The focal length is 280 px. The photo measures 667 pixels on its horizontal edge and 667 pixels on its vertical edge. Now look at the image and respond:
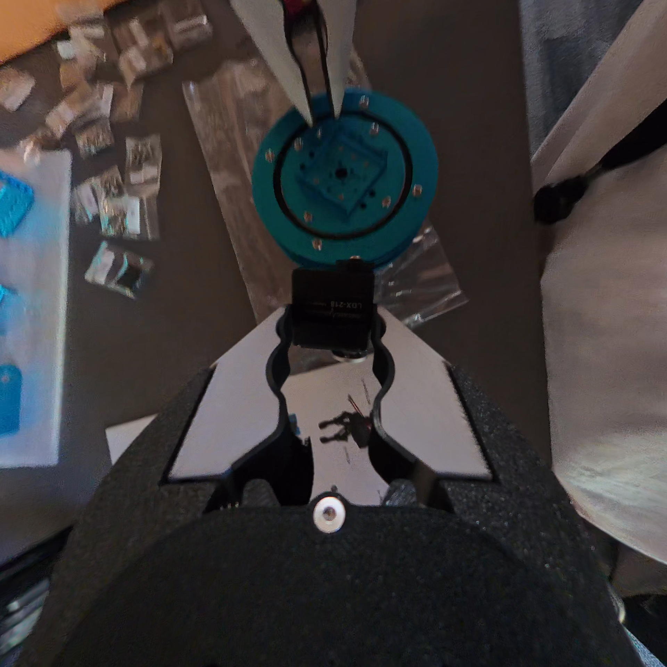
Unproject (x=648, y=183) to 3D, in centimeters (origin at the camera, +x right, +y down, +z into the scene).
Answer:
(20.8, -9.9, 18.5)

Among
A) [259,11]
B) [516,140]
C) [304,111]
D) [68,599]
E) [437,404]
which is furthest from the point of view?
[516,140]

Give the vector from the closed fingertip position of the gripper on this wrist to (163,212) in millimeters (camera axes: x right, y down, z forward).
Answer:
(-167, -104, 121)

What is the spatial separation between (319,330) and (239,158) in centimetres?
22.9

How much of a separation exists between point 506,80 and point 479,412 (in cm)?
32.9

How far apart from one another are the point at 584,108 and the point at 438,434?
30.6 cm

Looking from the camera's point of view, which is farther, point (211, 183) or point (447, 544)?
point (211, 183)

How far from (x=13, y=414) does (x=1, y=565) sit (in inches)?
5.07

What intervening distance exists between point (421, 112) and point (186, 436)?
1.053ft

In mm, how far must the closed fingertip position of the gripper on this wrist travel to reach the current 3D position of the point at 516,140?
245

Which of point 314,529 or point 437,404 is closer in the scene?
point 314,529

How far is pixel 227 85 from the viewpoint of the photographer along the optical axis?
11.02 inches

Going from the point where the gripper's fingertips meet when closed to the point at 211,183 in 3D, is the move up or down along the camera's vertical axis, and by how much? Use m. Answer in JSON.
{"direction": "up", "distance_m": 0.131}

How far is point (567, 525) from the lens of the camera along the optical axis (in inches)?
2.11

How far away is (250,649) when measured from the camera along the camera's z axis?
0.04 meters

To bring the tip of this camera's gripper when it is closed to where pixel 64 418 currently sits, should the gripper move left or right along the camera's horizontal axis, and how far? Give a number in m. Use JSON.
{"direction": "left", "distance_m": 0.254}

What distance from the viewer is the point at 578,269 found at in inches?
8.97

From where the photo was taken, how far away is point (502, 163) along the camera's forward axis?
0.25 meters

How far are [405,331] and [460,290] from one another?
15.6 centimetres

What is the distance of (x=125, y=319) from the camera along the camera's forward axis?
26.8 cm

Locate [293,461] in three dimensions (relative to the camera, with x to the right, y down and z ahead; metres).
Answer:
(-0.034, 0.109, 0.238)

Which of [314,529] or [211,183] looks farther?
[211,183]

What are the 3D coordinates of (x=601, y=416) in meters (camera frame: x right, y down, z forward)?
(0.179, 0.055, 0.187)

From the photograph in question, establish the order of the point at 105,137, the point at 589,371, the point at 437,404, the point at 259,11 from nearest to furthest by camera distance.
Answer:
the point at 437,404 < the point at 259,11 < the point at 589,371 < the point at 105,137

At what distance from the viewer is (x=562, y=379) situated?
0.713 ft

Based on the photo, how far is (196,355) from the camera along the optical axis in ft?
0.85

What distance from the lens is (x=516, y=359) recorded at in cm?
23.1
